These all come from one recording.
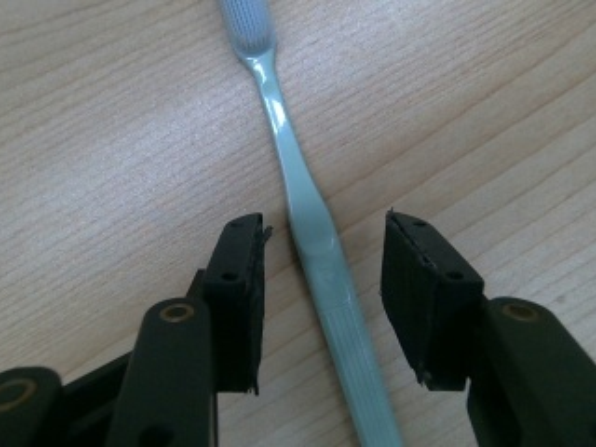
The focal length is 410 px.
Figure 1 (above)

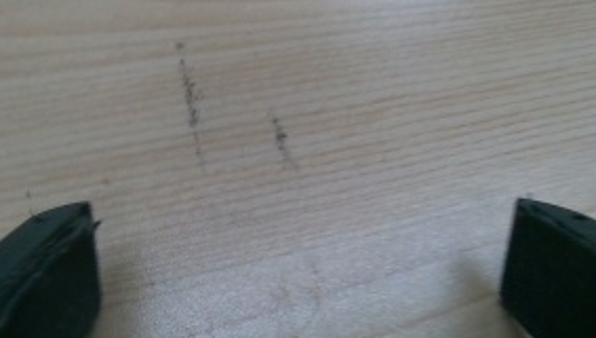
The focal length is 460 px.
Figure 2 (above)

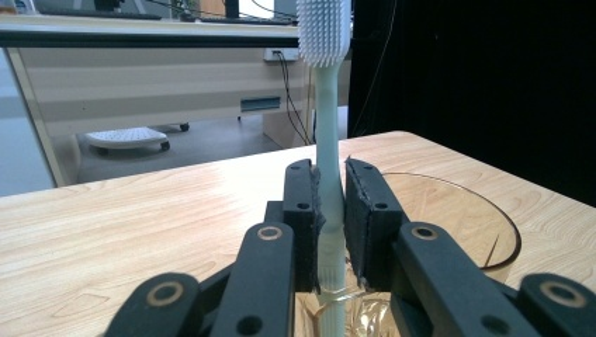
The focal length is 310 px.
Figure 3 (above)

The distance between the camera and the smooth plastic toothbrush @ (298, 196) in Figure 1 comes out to 12 centimeters.
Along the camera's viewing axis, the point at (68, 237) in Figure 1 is 12 centimeters out.
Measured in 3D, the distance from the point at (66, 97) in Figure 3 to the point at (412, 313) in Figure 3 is 150 centimeters.
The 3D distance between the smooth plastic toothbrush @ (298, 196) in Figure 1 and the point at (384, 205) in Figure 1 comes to 3 centimeters.
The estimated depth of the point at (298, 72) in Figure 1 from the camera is 12 centimeters.
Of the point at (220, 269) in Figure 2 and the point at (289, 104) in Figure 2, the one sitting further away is the point at (289, 104) in Figure 2.
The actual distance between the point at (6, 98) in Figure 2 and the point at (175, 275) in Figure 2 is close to 7 centimeters.
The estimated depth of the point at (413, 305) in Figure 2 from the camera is 11 centimeters.
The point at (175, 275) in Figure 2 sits 11 centimeters from the camera.
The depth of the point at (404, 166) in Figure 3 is 43 centimeters.
